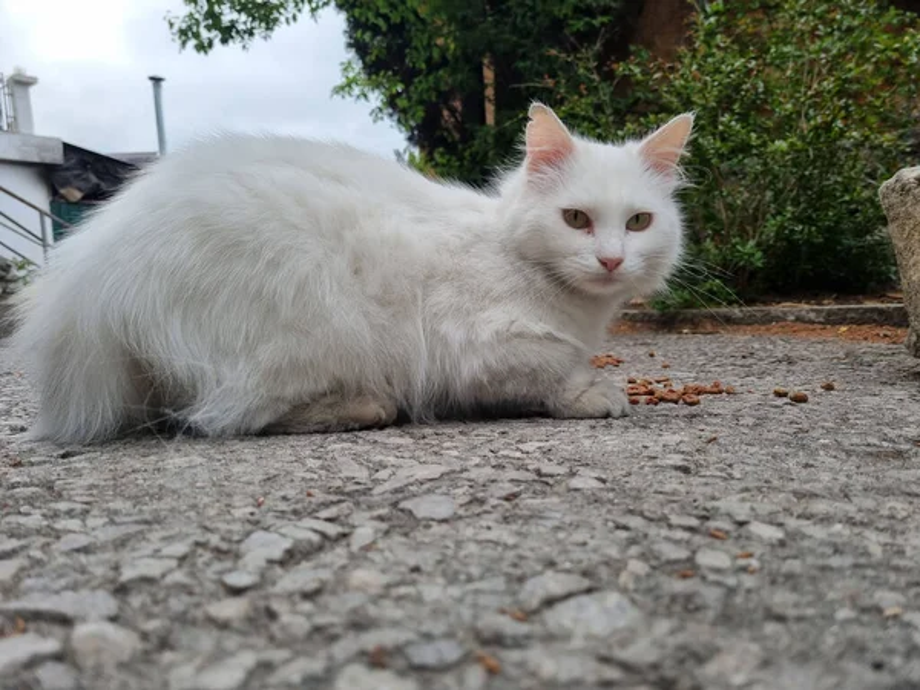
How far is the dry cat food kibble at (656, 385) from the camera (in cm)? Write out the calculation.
Edge pixels: (594, 359), (732, 394)
Actual size ≈ 10.4 cm
Size in pixels = sqrt((732 - 594)^2 + (394 - 359)^2) = 142 px
Focal length ≈ 790 px
Distance from the camera = focal length * actual size / size in pixels = 790 * 10.4 / 142 = 57.9 cm
